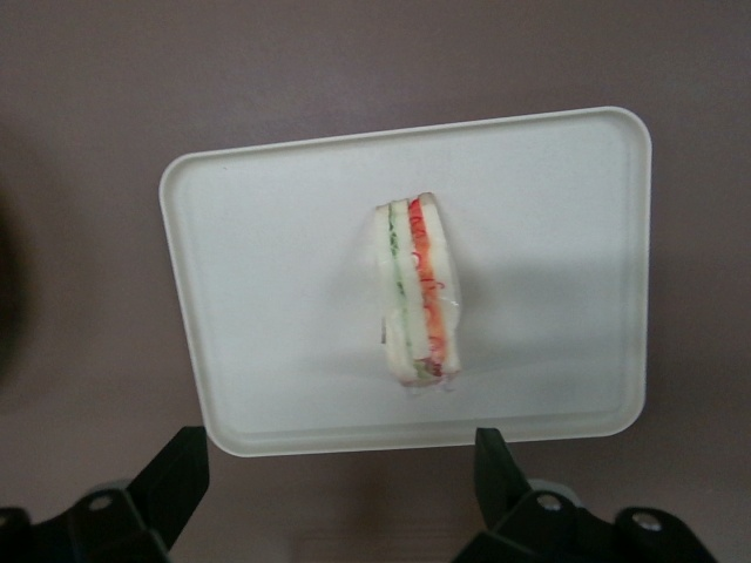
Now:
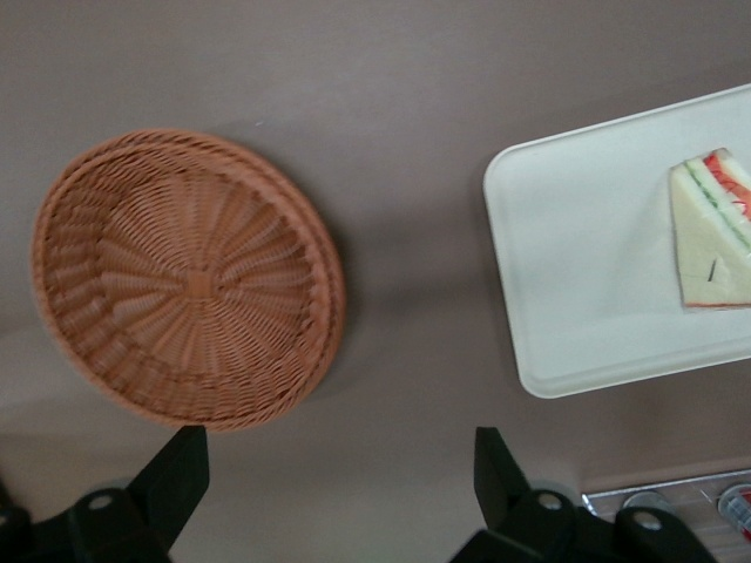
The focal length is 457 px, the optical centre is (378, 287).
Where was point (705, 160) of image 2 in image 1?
[410, 203]
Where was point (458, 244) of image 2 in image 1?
[140, 259]
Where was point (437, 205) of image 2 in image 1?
[115, 210]
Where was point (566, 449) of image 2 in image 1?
[271, 522]
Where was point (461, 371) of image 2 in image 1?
[148, 409]
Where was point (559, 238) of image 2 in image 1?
[252, 269]
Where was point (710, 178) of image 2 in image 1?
[404, 224]
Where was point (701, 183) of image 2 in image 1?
[393, 228]
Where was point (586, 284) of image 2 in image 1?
[285, 328]
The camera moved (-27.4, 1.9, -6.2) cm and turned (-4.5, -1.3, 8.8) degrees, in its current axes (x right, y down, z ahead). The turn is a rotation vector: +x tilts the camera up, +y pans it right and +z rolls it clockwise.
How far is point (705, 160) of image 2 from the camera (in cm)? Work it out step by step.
Match in image 1: (410, 203)
Lens distortion: small
Corrected for the turn = (410, 203) rotated by (4.5, 1.3, -8.8) degrees = (405, 160)
Disparity in x = 405 - 705 = -300 px
Pixels from centre = 405 - 378 = 27 px
Depth = (focal length * move right - pixels from centre * move ahead) / disparity = (457 * (-27.4) - 27 * (-6.2)) / (-300) = (-12521.8 - (-167.4)) / (-300) = -12354.4 / (-300) = 41.2 cm
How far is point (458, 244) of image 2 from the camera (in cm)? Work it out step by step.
Match in image 1: (140, 259)
Lens distortion: small
Corrected for the turn = (140, 259) rotated by (4.5, 1.3, -8.8) degrees = (148, 259)
Disparity in x = 148 - 458 = -310 px
Pixels from centre = 148 - 378 = -230 px
Depth = (focal length * move right - pixels from centre * move ahead) / disparity = (457 * (-27.4) - (-230) * (-6.2)) / (-310) = (-12521.8 - 1426) / (-310) = -13947.8 / (-310) = 45.0 cm
